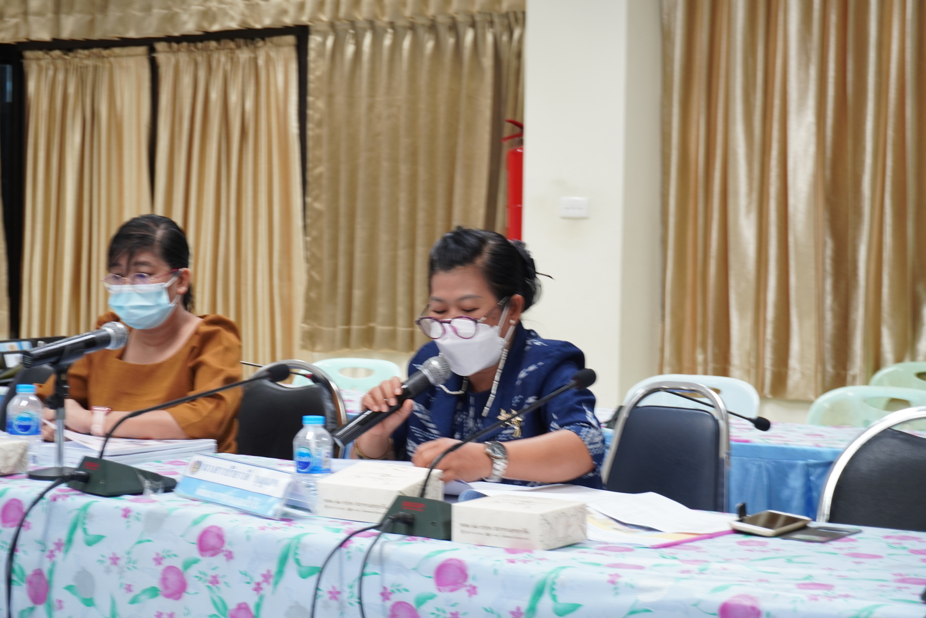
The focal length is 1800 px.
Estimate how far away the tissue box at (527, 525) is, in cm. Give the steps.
Edge pixels: (451, 517), (586, 526)
Real size across the view ≈ 19.2 cm
Size in the image = √((586 - 451)² + (526 - 517)²) = 135 px
Distance from the camera = focal length × real size / size in the image = 1800 × 19.2 / 135 = 256.0 cm
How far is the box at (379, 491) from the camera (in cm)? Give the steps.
Edge pixels: (317, 491), (442, 491)
Real size across the view ≈ 18.3 cm
Size in the image = 442 - 317 = 125 px
Distance from the camera = focal length × real size / size in the image = 1800 × 18.3 / 125 = 263.5 cm
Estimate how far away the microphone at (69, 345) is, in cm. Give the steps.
Edge pixels: (25, 366), (128, 330)
Real size across the view ≈ 18.4 cm
Size in the image = √((128 - 25)² + (366 - 330)²) = 109 px
Distance from the camera = focal length × real size / size in the image = 1800 × 18.4 / 109 = 303.9 cm
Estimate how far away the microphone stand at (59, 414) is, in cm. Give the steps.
Edge pixels: (53, 365), (52, 480)
Real size across the view ≈ 19.5 cm
Size in the image = √((53 - 52)² + (480 - 365)²) = 115 px
Distance from the camera = focal length × real size / size in the image = 1800 × 19.5 / 115 = 305.2 cm
